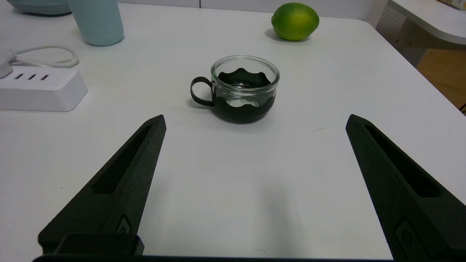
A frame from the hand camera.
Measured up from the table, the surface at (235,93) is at 43 mm.
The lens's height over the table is 182 mm.
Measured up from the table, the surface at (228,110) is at 20 mm.
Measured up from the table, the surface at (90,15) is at 53 mm.
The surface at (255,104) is 30 mm above the table.
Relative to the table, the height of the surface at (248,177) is 0 mm.
